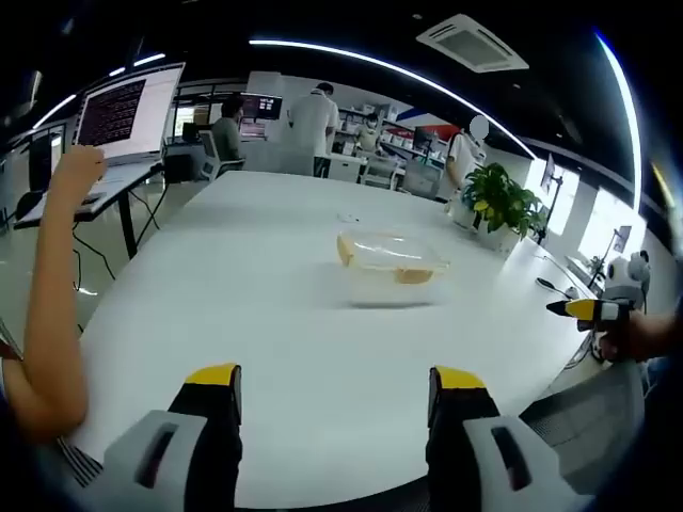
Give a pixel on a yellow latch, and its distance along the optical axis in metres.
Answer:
(346,251), 0.318 metres

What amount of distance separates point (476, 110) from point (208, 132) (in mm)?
5005

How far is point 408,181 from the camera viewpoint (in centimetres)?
244.6

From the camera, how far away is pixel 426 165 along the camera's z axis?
7.857 ft

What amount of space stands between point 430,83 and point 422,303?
4.967 meters

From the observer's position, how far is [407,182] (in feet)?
8.037

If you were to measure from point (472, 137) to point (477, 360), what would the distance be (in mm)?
1926

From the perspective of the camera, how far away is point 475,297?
0.420m

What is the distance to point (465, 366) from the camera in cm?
25.5

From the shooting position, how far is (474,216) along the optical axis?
35.54 inches

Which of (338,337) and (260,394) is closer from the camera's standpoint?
(260,394)

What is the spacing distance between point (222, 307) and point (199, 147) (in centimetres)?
398.7

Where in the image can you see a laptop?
[126, 112]

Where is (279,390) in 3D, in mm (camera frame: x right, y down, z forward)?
(-59, 125, 191)

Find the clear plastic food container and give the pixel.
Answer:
[391, 264]

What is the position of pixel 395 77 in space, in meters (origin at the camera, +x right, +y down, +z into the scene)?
(1.267, -4.178, 3.672)

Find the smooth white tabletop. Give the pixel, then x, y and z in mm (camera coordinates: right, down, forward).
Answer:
(245,288), at (-135, 36, 310)

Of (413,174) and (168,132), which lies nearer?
(413,174)

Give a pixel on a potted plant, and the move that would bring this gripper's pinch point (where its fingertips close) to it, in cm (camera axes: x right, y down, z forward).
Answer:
(499, 203), offset (61.5, -28.0, 55.4)

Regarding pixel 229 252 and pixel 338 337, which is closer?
pixel 338 337

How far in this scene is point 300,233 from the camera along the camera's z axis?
506 millimetres

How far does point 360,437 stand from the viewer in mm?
163
